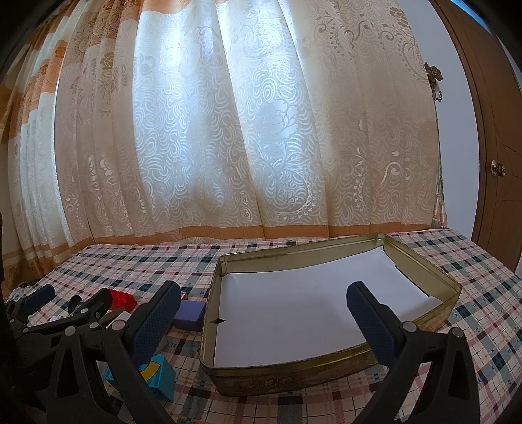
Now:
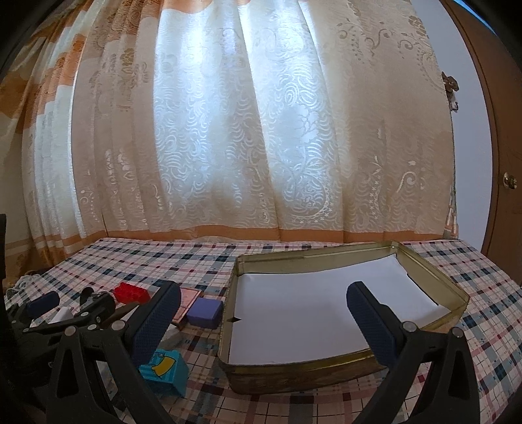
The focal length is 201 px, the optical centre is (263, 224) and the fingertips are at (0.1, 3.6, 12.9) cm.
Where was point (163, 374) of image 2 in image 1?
[149, 379]
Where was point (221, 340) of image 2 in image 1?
[202, 343]
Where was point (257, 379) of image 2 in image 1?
[243, 381]
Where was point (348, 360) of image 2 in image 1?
[338, 359]
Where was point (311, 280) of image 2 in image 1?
[296, 276]
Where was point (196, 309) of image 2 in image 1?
[181, 312]
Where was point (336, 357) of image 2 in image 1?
[325, 355]
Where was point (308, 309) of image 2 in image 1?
[295, 306]
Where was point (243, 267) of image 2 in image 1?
[226, 267]
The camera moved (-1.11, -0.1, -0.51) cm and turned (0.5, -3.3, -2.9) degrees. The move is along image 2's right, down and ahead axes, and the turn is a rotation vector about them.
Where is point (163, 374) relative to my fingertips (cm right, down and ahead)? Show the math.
Match in image 1: (149, 379)
Lens distortion: too large to triangulate
Depth by eye ≈ 12.3 cm
Right of the camera ≈ -8.7 cm
Down from the camera ≈ 13.2 cm
Offset = (right, down, depth) - fingertips = (-8.7, 13.2, 12.3) - (0.1, 3.6, 12.9) = (-8.8, 9.6, -0.6) cm
Between the fingers? no
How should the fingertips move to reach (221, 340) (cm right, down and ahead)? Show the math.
Match in image 1: (202, 343)
Lens distortion: too large to triangulate
Depth by eye ≈ 15.2 cm
Right of the camera ≈ -3.7 cm
Down from the camera ≈ 10.1 cm
Offset = (right, down, depth) - fingertips = (-3.7, 10.1, 15.2) - (0.1, 3.6, 12.9) = (-3.8, 6.5, 2.3) cm
Between the fingers? no
